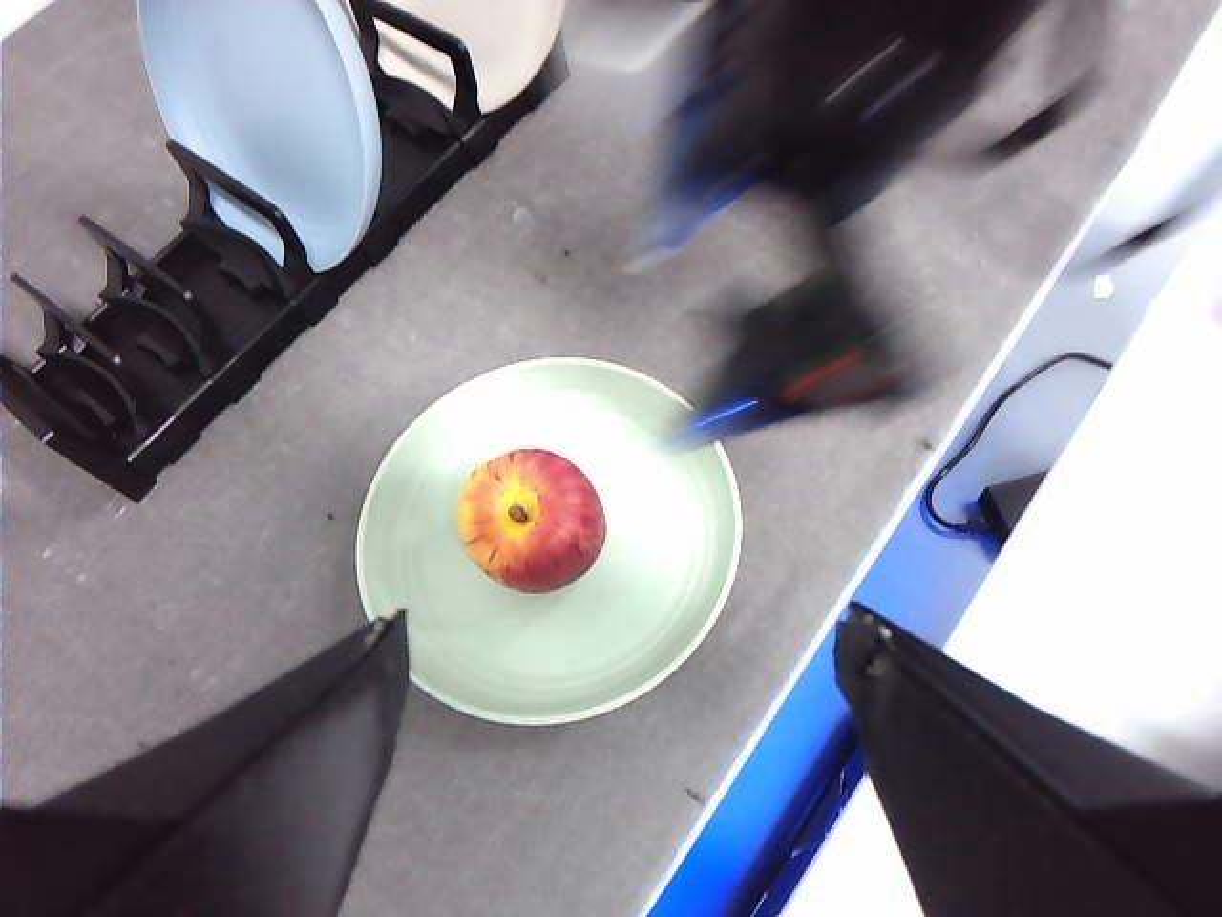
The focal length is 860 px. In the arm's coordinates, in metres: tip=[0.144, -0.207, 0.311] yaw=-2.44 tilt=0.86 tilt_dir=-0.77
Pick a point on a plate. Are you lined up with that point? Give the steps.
Plate: pixel (631, 633)
Spot straight below the gripper: (704, 834)
Error right in the picture ≈ -0.033 m
Error up in the picture ≈ 0.092 m
Picture right, in the arm's axes = (cos(yaw), sin(yaw)) = (cos(-2.44), sin(-2.44)) = (-0.764, -0.645)
Picture up, in the arm's axes = (-sin(yaw), cos(yaw)) = (0.645, -0.764)
Move = error right · picture right + error up · picture up = -0.033 · (-0.764, -0.645) + 0.092 · (0.645, -0.764) = (0.085, -0.049) m
Target = tip + move = (0.144, -0.207) + (0.085, -0.049) = (0.229, -0.256) m
Length of the move = √(0.085² + (-0.049)²) = 0.098 m
Lined up (within 0.02 m)? 0.098 ≥ 0.02, so no
